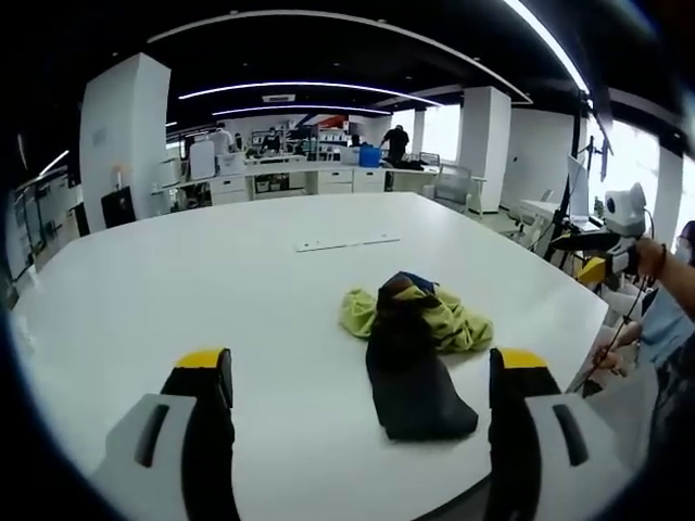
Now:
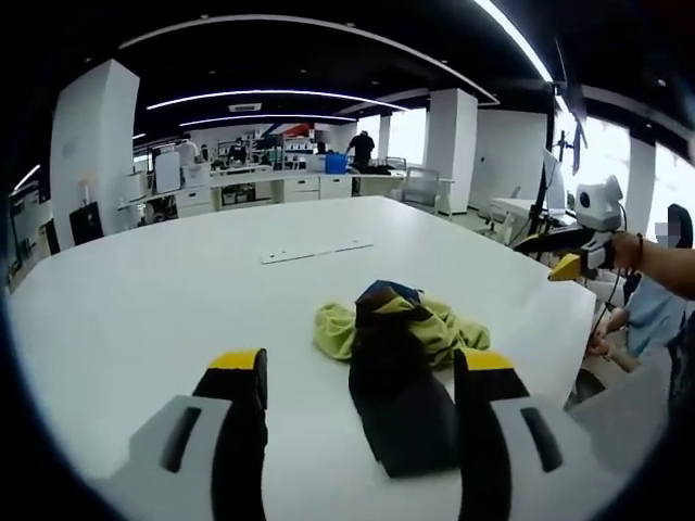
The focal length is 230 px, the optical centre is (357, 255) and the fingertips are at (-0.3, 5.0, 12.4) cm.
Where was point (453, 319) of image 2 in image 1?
[461, 310]
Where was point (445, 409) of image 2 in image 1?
[446, 387]
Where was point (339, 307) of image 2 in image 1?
[364, 293]
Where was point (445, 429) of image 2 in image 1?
[444, 404]
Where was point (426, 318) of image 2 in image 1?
[435, 306]
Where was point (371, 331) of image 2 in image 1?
[389, 314]
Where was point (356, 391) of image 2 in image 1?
[372, 365]
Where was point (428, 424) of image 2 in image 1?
[428, 399]
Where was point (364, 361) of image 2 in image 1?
[380, 339]
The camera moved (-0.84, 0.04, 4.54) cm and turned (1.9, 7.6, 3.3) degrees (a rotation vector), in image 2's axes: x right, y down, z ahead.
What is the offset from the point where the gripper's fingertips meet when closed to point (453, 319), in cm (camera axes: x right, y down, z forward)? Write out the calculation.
Same point in image 1: (461, 310)
Lens distortion: too large to triangulate
Estimated depth ≈ 26.8 cm
Right of the camera ≈ 12.2 cm
Down from the camera ≈ 8.1 cm
From the fingertips = (right, down, depth) - fingertips = (12.2, 8.1, 26.8) - (-0.3, 5.0, 12.4) = (12.5, 3.1, 14.4) cm
If I closed now, would that point be between the fingertips? no
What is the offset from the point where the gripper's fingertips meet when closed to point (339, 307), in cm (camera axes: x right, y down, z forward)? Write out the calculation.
Same point in image 1: (364, 293)
Lens distortion: small
With the camera's turn undone = (364, 293) rotated by (-1.9, -7.6, -3.3) degrees = (336, 301)
Parallax in y = 301 - 307 = -6 px, too small to triangulate
Estimated depth ≈ 34.0 cm
Right of the camera ≈ -2.8 cm
Down from the camera ≈ 7.8 cm
From the fingertips = (right, down, depth) - fingertips = (-2.8, 7.8, 34.0) - (-0.3, 5.0, 12.4) = (-2.5, 2.8, 21.6) cm
If I closed now, would that point be between the fingertips? no
